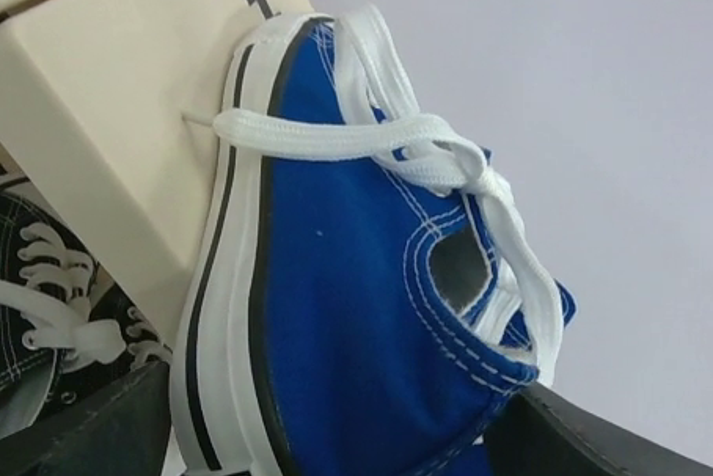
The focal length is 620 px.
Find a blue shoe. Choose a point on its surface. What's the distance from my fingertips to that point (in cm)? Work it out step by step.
Where the fingertips would meet: pixel (322, 377), depth ≈ 14.9 cm
Blue shoe: pixel (333, 371), depth ≈ 12.9 cm
Ahead = object depth − fingertip depth = 12.9 − 14.9 = -2.0 cm
Right of the fingertips ≈ 0.2 cm
Down from the fingertips ≈ -0.4 cm
Straight-line distance = √(ahead² + right² + down²) = √((-2.0)² + 0.2² + (-0.4)²) = 2.0 cm
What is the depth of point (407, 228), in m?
0.15
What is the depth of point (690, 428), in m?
0.48
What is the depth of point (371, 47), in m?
0.17
